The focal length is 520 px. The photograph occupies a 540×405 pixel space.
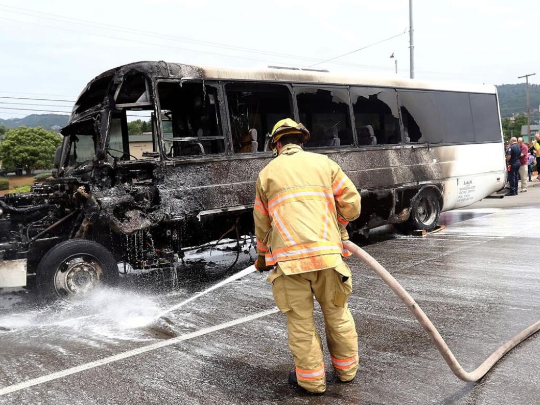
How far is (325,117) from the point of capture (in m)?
8.81

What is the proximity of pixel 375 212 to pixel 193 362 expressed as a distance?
19.6 ft

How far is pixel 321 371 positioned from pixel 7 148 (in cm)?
8204

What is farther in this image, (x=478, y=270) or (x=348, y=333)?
(x=478, y=270)

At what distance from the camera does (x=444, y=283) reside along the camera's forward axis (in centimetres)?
647

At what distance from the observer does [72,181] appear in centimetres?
682

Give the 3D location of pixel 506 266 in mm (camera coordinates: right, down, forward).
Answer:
(3235, 877, 7182)

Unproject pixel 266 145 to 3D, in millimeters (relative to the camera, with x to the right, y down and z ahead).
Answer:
(-52, -872, 7918)

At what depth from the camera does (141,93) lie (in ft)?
23.1

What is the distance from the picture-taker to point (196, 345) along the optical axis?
470 centimetres

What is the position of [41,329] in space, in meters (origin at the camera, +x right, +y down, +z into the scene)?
(-2.39, 1.33, 5.43)

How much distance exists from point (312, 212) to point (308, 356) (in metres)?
0.98

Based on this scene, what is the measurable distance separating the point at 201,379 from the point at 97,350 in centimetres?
127

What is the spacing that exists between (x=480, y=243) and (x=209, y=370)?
20.7 feet

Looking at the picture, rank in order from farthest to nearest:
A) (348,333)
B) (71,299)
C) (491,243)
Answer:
(491,243) > (71,299) > (348,333)

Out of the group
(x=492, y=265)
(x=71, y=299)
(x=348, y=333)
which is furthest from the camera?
(x=492, y=265)

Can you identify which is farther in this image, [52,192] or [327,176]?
[52,192]

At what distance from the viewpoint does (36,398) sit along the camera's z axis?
373cm

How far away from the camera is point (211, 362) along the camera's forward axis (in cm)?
427

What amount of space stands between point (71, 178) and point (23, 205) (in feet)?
2.64

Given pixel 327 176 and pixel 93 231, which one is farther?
pixel 93 231

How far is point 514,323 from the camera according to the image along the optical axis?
16.0 feet

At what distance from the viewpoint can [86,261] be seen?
631 cm
